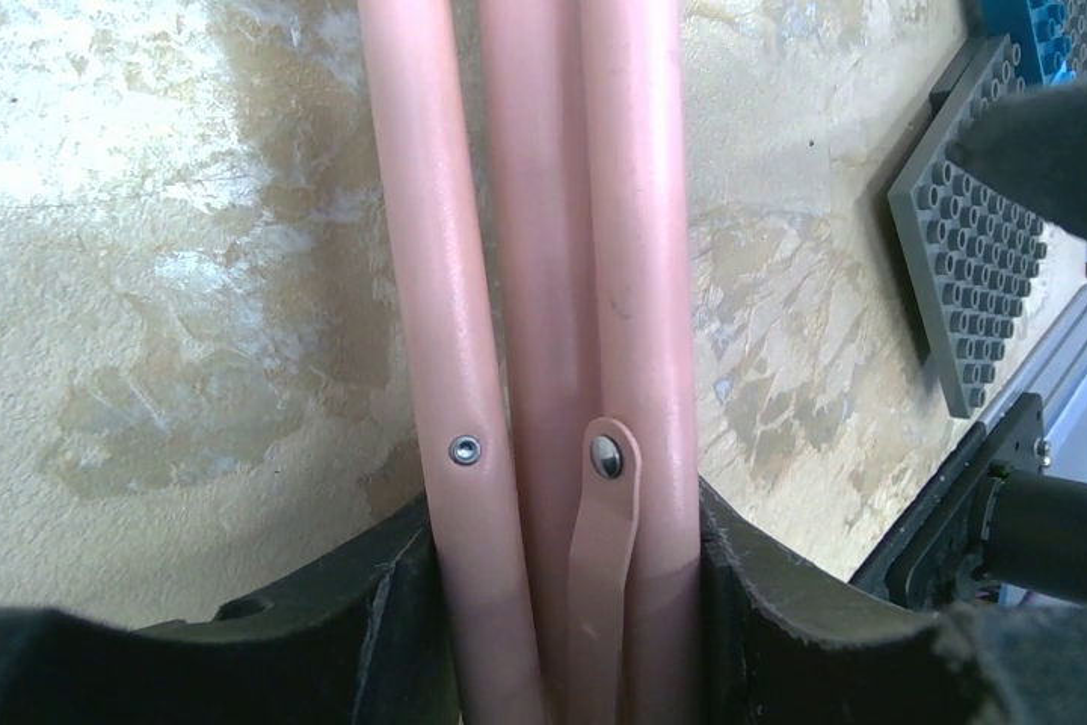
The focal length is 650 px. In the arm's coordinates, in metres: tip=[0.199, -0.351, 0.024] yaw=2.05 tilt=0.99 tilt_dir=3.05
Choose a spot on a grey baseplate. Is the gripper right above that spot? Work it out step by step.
Grey baseplate: pixel (971, 242)
Spot straight below the gripper: (530, 461)
Gap right in the image ≈ 0.217 m
Gap up in the image ≈ 0.072 m
Image right, in the arm's axes = (cos(yaw), sin(yaw)) = (cos(2.05), sin(2.05)) = (-0.461, 0.887)
Image up, in the arm's axes = (-sin(yaw), cos(yaw)) = (-0.887, -0.461)
Move = gap right · image right + gap up · image up = 0.217 · (-0.461, 0.887) + 0.072 · (-0.887, -0.461) = (-0.164, 0.159) m
Goal = tip + move = (0.199, -0.351) + (-0.164, 0.159) = (0.035, -0.192) m
Distance to move = √((-0.164)² + 0.159²) = 0.228 m
Lined up (within 0.02 m)? 0.228 ≥ 0.02, so no
